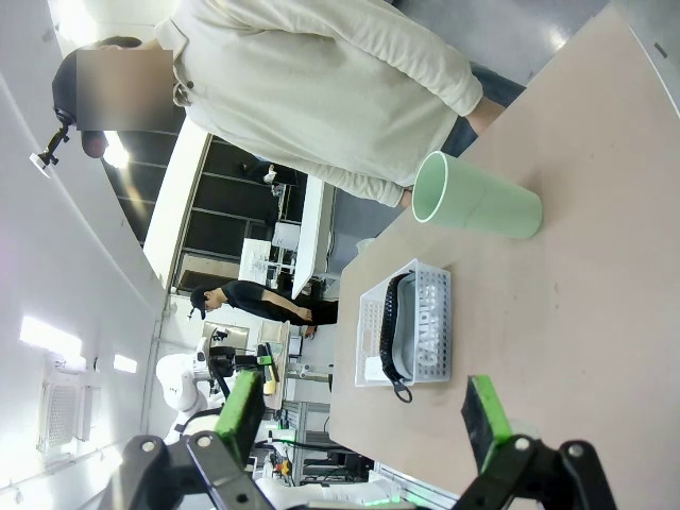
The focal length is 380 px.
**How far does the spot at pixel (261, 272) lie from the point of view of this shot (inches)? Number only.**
210.7

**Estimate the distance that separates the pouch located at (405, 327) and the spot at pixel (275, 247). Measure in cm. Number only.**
520.3

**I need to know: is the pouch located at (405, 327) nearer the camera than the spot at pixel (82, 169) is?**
yes

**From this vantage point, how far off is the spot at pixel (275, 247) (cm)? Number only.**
571.4

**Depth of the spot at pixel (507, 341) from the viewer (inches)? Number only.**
18.9

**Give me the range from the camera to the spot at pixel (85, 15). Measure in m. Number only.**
2.294

